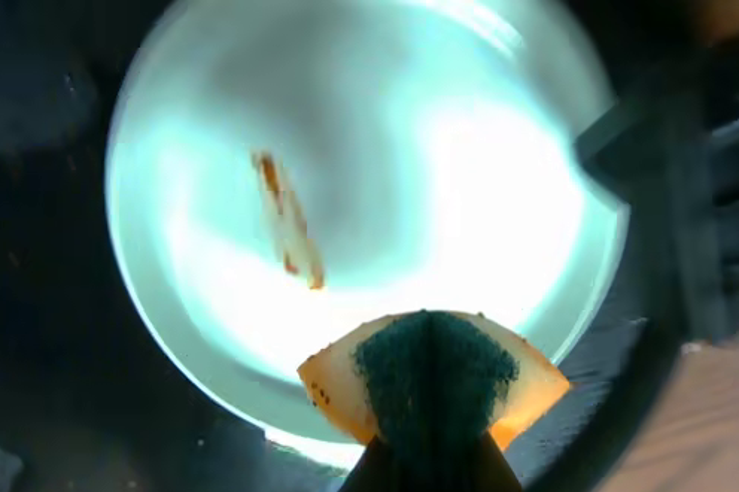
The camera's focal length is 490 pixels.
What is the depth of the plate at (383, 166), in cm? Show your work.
True span ≈ 20.0 cm
Edge pixels: (110, 234), (622, 234)
Span in pixels = 622 - 110 = 512 px
Distance from the camera = focal length × true span / span in pixels = 490 × 20.0 / 512 = 19.1 cm
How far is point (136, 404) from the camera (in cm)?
18.4
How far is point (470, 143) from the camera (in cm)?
19.8
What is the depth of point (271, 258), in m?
0.186
